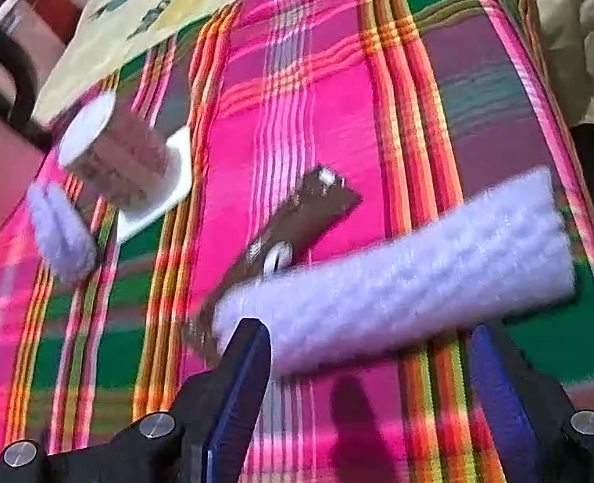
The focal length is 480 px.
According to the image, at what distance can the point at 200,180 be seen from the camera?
0.251 meters

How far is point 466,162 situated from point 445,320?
6.9cm

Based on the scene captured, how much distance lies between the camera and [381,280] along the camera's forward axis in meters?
0.130

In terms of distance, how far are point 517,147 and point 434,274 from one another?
0.072 m

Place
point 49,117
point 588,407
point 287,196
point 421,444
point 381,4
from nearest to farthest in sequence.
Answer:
point 588,407 → point 421,444 → point 287,196 → point 381,4 → point 49,117

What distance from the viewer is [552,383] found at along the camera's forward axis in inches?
3.33

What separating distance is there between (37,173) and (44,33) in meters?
0.886

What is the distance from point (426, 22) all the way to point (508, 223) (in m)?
0.151

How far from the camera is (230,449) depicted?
0.085 m

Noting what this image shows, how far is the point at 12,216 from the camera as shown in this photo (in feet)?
1.330

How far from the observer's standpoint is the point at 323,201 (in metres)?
0.192

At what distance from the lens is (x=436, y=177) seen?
0.570 feet

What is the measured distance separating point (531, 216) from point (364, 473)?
0.091m

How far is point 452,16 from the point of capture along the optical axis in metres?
0.211

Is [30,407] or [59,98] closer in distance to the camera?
[30,407]

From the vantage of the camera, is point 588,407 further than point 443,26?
No

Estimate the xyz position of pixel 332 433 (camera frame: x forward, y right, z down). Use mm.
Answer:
(148, 10, 63)

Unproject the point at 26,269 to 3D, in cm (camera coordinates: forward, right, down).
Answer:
(33.2, -21.1, 2.4)

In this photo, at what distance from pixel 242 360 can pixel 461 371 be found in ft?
0.229

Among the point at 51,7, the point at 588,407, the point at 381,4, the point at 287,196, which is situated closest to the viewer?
the point at 588,407

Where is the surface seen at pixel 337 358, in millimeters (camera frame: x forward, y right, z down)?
(146, 12, 36)

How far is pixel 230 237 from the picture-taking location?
21.8 cm

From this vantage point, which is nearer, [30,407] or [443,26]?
[443,26]
